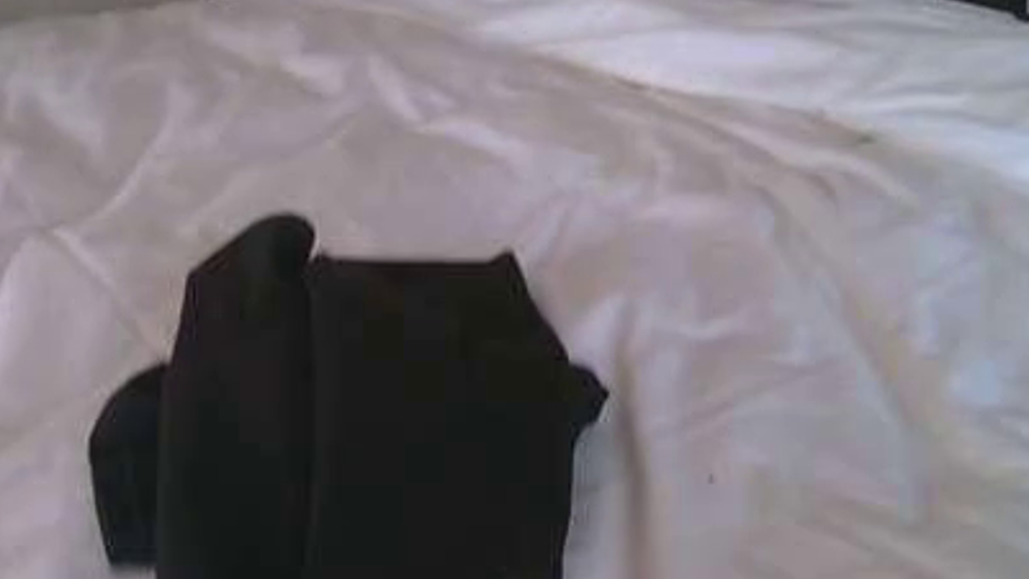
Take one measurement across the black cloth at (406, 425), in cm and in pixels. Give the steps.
True size ≈ 24.9 cm
Edges: (98, 509), (592, 376)
Size in the image = √((592 − 98)² + (509 − 376)²) = 512 px
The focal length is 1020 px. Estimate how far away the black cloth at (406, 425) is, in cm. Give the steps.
Distance from the camera = focal length × true size ÷ size in the image = 1020 × 24.9 ÷ 512 = 49.6 cm
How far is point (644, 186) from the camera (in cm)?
79.7
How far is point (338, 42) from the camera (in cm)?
119.3
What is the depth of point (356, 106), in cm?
99.9
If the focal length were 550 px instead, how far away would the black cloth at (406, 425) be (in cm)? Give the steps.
Distance from the camera = focal length × true size ÷ size in the image = 550 × 24.9 ÷ 512 = 26.7 cm
